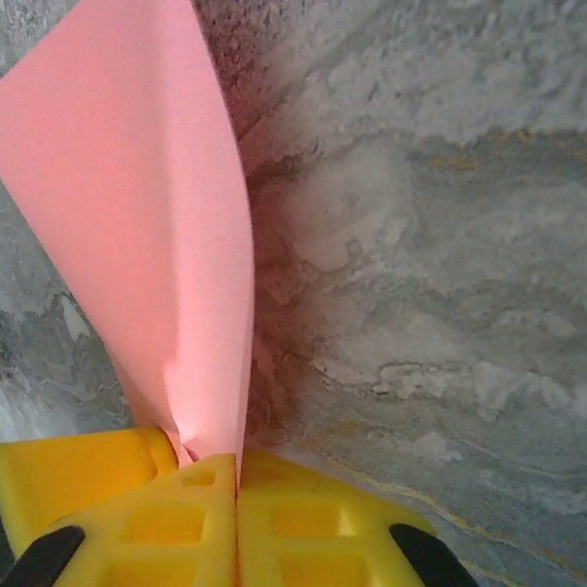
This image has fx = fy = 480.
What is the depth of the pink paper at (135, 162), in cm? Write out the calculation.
Real span ≈ 8.8 cm
Opposite edges: (57, 25), (249, 362)
Apparent span = √((249 − 57)² + (362 − 25)²) = 388 px
Distance from the camera = focal length × real span ÷ apparent span = 480 × 8.8 ÷ 388 = 10.9 cm
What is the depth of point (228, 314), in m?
0.097
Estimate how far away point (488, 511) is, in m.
0.068
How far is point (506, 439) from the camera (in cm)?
6.2
